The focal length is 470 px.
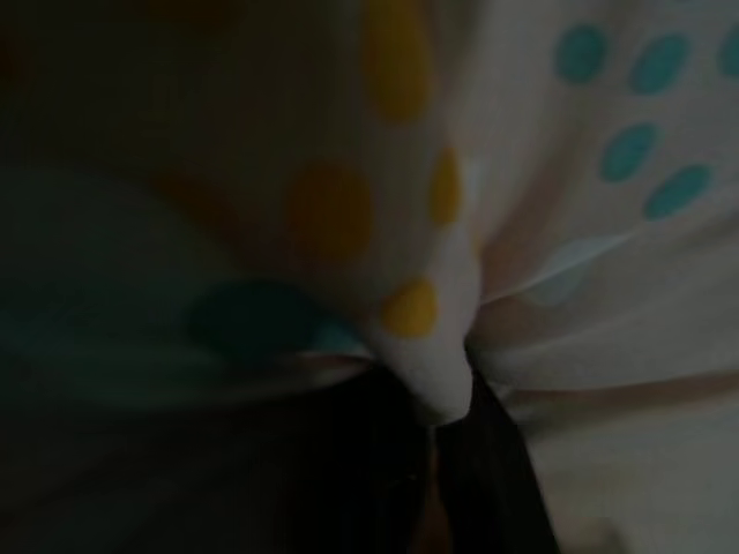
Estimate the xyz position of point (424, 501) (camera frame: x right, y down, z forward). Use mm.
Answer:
(9, 37, 75)

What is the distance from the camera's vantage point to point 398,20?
0.07 metres

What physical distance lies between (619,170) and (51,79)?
8.4 centimetres

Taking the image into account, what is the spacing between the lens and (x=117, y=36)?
0.07m

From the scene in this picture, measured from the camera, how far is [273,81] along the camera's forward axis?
0.07 metres

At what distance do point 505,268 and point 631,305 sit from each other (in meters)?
0.03

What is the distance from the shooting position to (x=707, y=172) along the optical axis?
2.55 inches

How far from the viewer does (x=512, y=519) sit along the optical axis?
0.06 m

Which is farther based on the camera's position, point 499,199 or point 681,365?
point 681,365

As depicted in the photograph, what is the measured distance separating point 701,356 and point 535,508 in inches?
1.99

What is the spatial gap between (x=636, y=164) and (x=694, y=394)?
0.06 m

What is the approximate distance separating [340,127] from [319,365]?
37mm

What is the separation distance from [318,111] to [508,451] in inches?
2.31

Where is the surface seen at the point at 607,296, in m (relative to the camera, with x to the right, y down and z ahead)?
(0.039, 0.004, 0.077)

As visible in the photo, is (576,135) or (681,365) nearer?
(576,135)

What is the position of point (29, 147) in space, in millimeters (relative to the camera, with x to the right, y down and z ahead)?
(-54, -20, 74)

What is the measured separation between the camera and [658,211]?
6.8 centimetres

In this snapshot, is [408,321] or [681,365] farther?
[681,365]

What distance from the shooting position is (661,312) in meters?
0.08

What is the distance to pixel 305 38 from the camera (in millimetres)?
69

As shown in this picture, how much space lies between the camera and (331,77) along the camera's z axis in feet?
0.23
